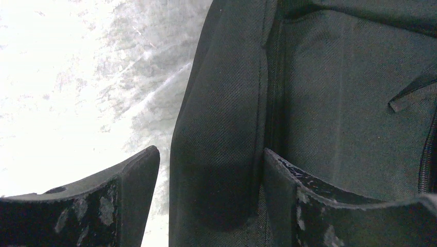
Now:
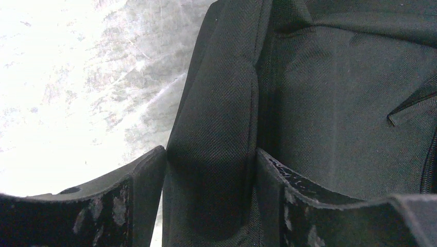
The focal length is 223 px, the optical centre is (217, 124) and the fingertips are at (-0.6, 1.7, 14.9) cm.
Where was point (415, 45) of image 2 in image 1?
[413, 33]
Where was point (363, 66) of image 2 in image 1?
[366, 52]
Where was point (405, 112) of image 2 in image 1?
[405, 99]
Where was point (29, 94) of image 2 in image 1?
[42, 81]
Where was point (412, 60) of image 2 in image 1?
[412, 48]
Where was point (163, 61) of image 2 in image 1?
[169, 51]
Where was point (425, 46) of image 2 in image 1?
[423, 34]
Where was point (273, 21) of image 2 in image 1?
[281, 5]
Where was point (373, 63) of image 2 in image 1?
[376, 50]
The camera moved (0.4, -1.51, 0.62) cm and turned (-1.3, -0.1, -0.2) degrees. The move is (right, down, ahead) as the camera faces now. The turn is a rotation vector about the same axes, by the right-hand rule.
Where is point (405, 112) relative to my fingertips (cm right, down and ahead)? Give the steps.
Same point in image 1: (405, 99)
Lens distortion: small
Corrected for the turn = (405, 99) rotated by (1.3, 0.1, 0.2) degrees = (406, 94)
Disparity in y = 94 − 112 = -18 px
Pixels from centre = 94 − 124 = -30 px
Depth = (focal length × move down − pixels from centre × move ahead) / disparity = (223 × (-1.51) − (-30) × 0.62) / (-18) = (-336.73 − (-18.6)) / (-18) = -318.13 / (-18) = 17.7 cm
Right of the camera ≈ 15.1 cm
Down from the camera ≈ -1.0 cm
From the fingertips = (right, down, depth) − fingertips = (15.1, -1.0, 17.7) − (-0.6, 1.7, 14.9) = (15.7, -2.7, 2.8) cm
If I closed now, would that point be between the fingertips? no
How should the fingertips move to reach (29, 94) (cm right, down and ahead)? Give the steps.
Same point in image 1: (42, 81)
Lens distortion: small
Corrected for the turn = (42, 81) rotated by (1.3, 0.1, 0.2) degrees = (42, 75)
Disparity in y = 75 − 94 = -19 px
Pixels from centre = 75 − 124 = -49 px
Depth = (focal length × move down − pixels from centre × move ahead) / disparity = (223 × (-1.51) − (-49) × 0.62) / (-19) = (-336.73 − (-30.38)) / (-19) = -306.35 / (-19) = 16.1 cm
Right of the camera ≈ -13.8 cm
Down from the camera ≈ -2.2 cm
From the fingertips = (right, down, depth) − fingertips = (-13.8, -2.2, 16.1) − (-0.6, 1.7, 14.9) = (-13.2, -3.9, 1.2) cm
If I closed now, would that point be between the fingertips? no
